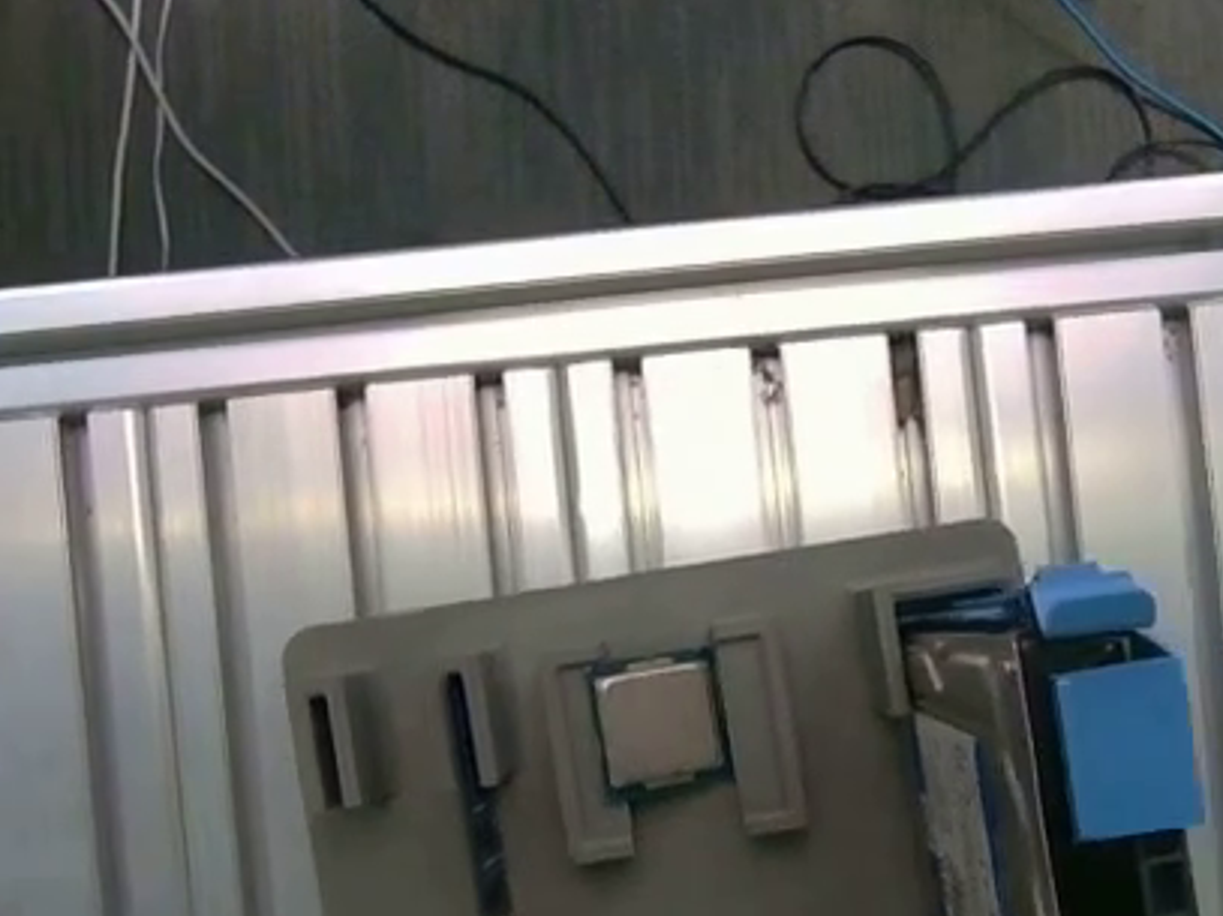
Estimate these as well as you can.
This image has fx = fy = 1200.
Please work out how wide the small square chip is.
3.2 cm
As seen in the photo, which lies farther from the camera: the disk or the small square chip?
the small square chip
